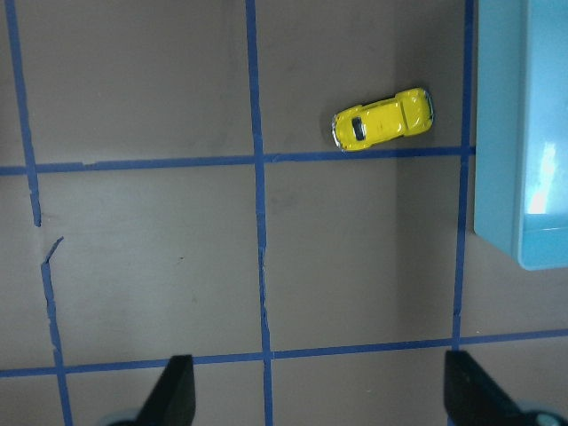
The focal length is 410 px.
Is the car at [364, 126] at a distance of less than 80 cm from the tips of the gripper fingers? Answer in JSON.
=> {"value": true}
